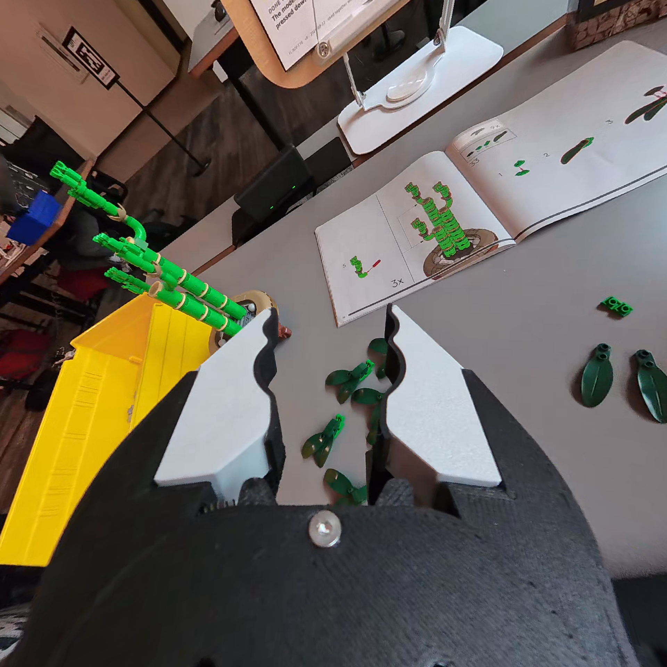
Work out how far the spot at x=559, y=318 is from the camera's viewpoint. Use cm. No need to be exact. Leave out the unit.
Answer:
23
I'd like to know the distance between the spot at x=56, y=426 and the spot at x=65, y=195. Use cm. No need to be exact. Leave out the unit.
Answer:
217
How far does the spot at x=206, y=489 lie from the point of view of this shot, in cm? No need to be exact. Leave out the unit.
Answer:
6
